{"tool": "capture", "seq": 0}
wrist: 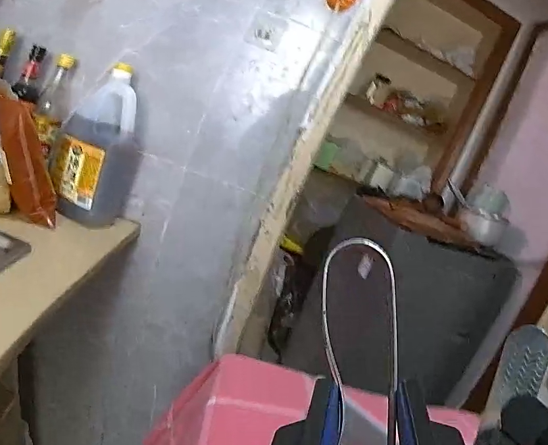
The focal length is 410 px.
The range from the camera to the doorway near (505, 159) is 1537mm.
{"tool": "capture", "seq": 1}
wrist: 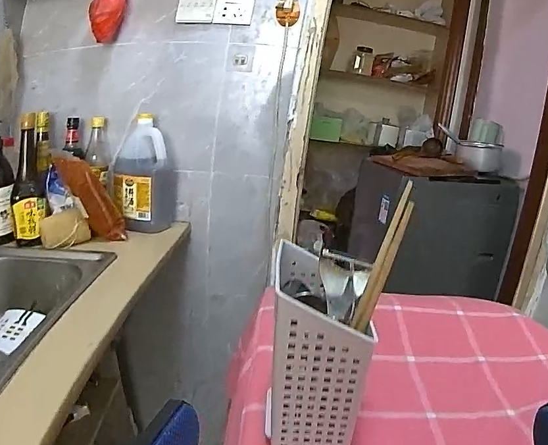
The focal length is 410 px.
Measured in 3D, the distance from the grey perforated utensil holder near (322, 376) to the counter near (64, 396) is 277mm.
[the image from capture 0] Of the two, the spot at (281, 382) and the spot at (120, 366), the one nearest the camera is the spot at (281, 382).
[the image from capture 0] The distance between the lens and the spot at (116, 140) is 585mm.
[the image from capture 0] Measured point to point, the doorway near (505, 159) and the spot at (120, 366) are 1631mm apart.
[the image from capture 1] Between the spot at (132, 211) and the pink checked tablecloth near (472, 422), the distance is 754mm.
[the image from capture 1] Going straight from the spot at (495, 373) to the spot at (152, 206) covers 715mm.
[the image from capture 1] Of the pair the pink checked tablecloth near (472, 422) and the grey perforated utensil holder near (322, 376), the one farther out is the pink checked tablecloth.
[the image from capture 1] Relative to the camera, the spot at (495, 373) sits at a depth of 437mm.
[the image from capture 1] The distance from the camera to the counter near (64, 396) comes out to 354mm.
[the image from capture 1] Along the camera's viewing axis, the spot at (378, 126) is 2065mm out.
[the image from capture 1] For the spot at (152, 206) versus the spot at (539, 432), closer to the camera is the spot at (539, 432).
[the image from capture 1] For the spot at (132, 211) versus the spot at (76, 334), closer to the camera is the spot at (76, 334).
